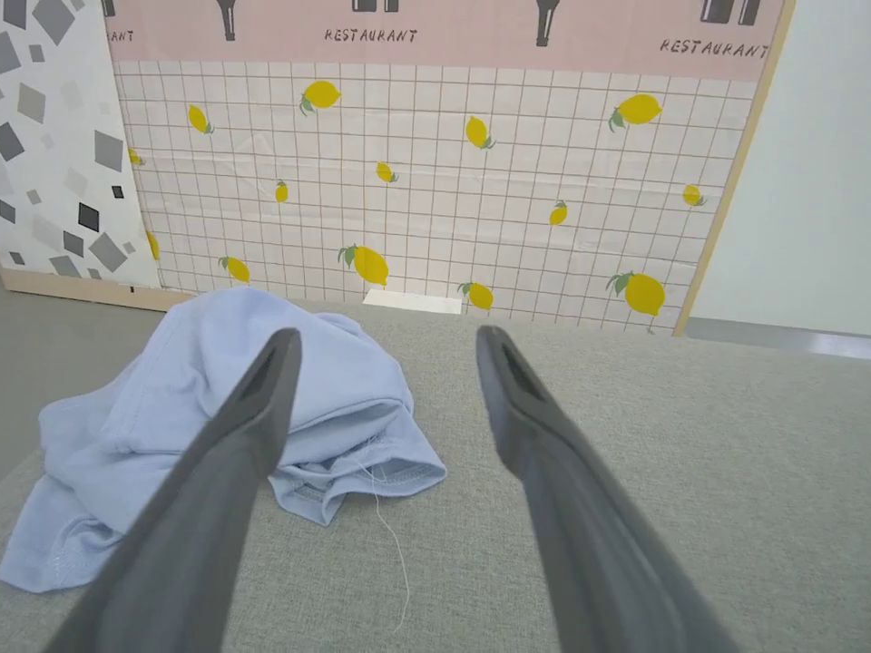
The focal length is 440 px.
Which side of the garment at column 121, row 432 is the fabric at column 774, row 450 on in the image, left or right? Right.
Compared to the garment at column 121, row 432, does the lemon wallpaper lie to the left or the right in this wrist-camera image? Right.
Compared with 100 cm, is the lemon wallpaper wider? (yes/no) No.
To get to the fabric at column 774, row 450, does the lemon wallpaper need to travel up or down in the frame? Down.
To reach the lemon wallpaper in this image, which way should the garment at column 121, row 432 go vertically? Up.
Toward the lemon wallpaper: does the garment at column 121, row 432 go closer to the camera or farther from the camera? Farther.
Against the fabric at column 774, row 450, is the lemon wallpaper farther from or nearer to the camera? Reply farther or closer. Farther.
